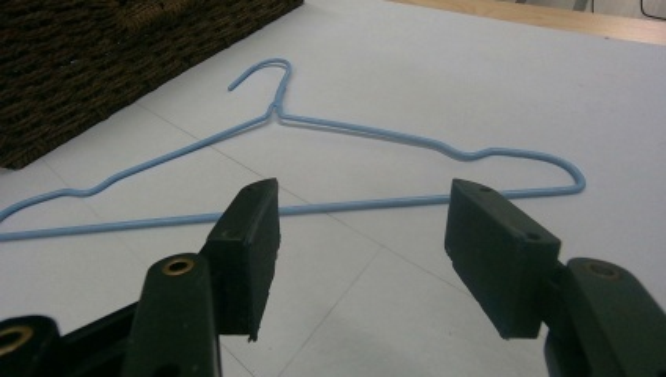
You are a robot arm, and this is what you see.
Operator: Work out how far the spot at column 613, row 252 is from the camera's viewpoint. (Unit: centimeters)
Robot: 17.7 cm
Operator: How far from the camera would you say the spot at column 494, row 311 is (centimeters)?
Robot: 8.0 cm
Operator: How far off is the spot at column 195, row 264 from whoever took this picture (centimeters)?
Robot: 6.7 cm
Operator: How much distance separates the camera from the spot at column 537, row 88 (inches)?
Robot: 10.8 in
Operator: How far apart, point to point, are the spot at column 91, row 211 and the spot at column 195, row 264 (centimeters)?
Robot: 22.6 cm
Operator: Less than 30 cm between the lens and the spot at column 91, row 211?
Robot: Yes
